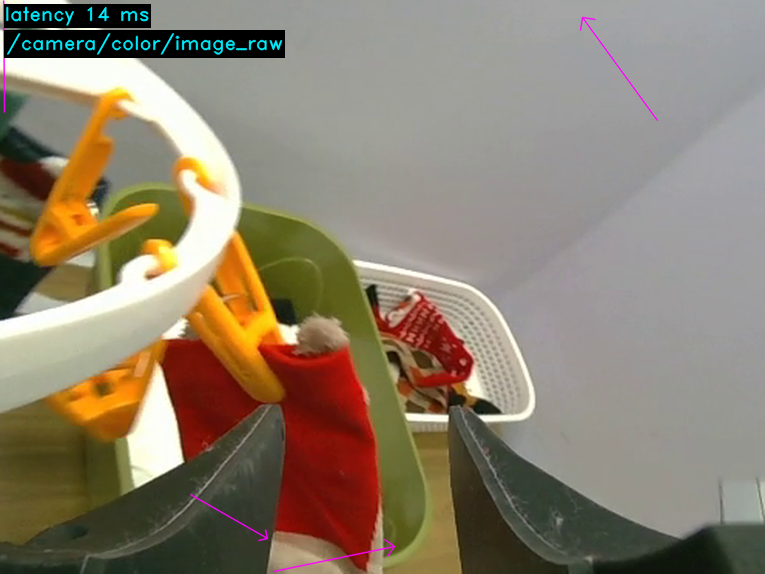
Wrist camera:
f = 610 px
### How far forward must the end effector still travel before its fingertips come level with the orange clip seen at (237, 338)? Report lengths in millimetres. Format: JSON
{"estimate_mm": 39}

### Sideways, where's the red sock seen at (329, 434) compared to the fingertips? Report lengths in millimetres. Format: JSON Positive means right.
{"right_mm": -13}

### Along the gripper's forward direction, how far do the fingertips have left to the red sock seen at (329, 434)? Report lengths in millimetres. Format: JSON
{"estimate_mm": 21}

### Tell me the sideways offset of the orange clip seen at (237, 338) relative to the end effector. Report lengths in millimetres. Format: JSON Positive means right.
{"right_mm": -41}

